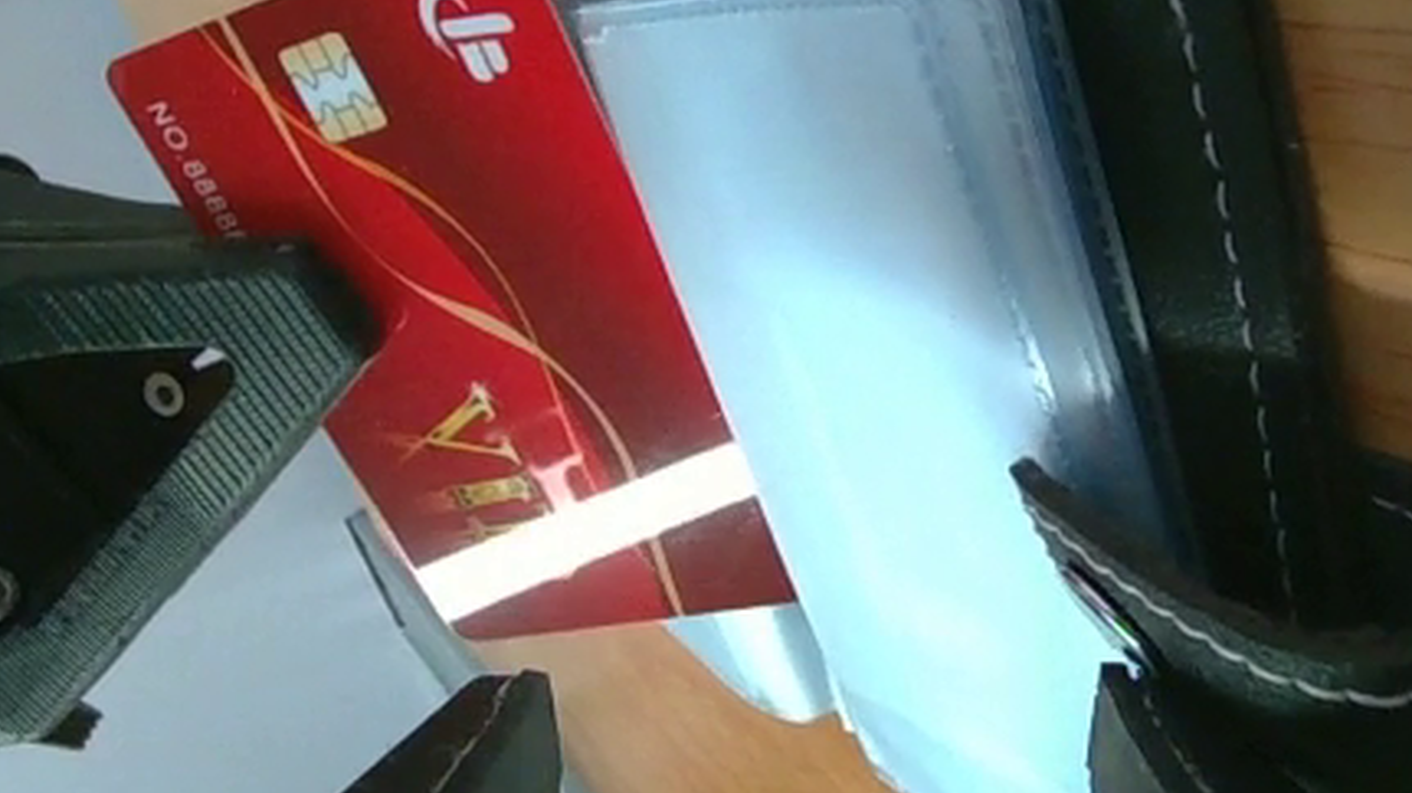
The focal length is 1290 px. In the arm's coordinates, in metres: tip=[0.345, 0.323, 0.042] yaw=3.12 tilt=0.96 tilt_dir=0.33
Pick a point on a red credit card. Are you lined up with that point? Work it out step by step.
Red credit card: at (483, 296)
Going straight down, the gripper lands at: (1029, 599)
Offset right in the image ≈ -0.068 m
Offset up in the image ≈ -0.007 m (as if seen from straight overhead; perspective puts the point's pixel above the landing spot)
Image right, in the arm's axes = (cos(yaw), sin(yaw)) = (cos(3.12), sin(3.12)) = (-1.000, 0.022)
Image up, in the arm's axes = (-sin(yaw), cos(yaw)) = (-0.022, -1.000)
Move = offset right * image right + offset up * image up = -0.068 * (-1.000, 0.022) + (-0.007) * (-0.022, -1.000) = (0.068, 0.006) m
Target = tip + move = (0.345, 0.323) + (0.068, 0.006) = (0.413, 0.329) m
Length of the move = sqrt(0.068^2 + 0.006^2) = 0.068 m
Lined up (within 0.02 m)? 0.068 >= 0.02, so no
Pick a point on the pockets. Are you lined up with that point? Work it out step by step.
Pockets: at (859, 329)
Going straight down, the gripper lands at: (1029, 599)
Offset right in the image ≈ -0.021 m
Offset up in the image ≈ 0.015 m
Image right, in the arm's axes = (cos(yaw), sin(yaw)) = (cos(3.12), sin(3.12)) = (-1.000, 0.022)
Image up, in the arm's axes = (-sin(yaw), cos(yaw)) = (-0.022, -1.000)
Move = offset right * image right + offset up * image up = -0.021 * (-1.000, 0.022) + 0.015 * (-0.022, -1.000) = (0.021, -0.015) m
Target = tip + move = (0.345, 0.323) + (0.021, -0.015) = (0.366, 0.308) m
Length of the move = sqrt(0.021^2 + (-0.015)^2) = 0.026 m
Lined up (within 0.02 m)? 0.026 >= 0.02, so no
